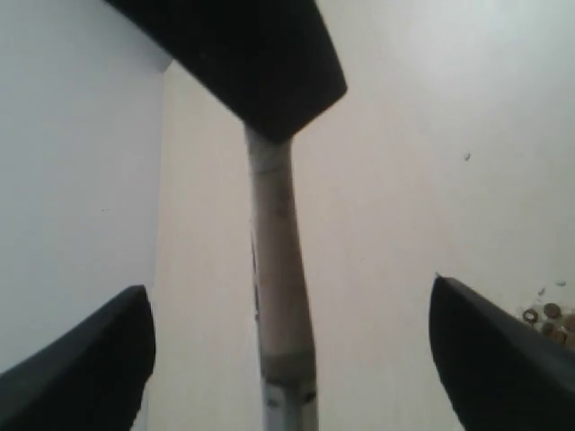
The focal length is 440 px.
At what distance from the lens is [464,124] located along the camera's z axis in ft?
0.947

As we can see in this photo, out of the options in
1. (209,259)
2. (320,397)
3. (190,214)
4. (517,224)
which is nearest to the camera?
(517,224)

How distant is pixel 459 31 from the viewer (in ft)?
1.032

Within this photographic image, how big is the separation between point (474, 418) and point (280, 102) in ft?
0.261

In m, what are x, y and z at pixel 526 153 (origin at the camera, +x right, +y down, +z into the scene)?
(0.136, -0.024, 0.252)

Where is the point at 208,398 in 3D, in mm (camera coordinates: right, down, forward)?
(-76, 200, 439)

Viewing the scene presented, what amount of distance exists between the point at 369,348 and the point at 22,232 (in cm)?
44.1

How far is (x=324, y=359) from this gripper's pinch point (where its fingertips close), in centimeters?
23.2

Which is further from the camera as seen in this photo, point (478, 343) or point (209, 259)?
point (209, 259)

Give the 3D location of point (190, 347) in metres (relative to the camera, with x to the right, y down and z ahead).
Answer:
(-0.107, 0.169, 0.494)

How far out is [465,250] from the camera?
264 millimetres

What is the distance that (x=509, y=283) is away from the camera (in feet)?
0.785

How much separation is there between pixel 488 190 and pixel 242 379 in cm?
27.5

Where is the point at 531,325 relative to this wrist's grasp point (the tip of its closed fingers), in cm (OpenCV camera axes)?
(12.2, 3.4, 10.5)

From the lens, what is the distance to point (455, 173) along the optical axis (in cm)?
28.4

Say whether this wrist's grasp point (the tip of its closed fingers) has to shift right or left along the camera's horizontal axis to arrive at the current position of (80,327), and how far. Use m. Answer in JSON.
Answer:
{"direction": "left", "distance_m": 0.045}

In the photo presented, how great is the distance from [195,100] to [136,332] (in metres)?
0.607

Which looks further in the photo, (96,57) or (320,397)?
(96,57)

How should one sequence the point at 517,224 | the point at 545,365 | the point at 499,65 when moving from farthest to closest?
the point at 499,65, the point at 517,224, the point at 545,365

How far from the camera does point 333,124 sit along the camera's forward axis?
1.296 feet

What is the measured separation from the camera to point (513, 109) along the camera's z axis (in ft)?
0.874

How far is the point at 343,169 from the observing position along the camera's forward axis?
0.369 metres

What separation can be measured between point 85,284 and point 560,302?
0.508 m

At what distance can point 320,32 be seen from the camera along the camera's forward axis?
0.086 meters

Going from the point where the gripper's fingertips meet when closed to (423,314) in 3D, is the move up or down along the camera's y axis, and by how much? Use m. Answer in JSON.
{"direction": "down", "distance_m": 0.042}

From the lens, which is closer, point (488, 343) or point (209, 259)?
point (488, 343)

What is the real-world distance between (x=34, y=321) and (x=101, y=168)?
9.42 inches
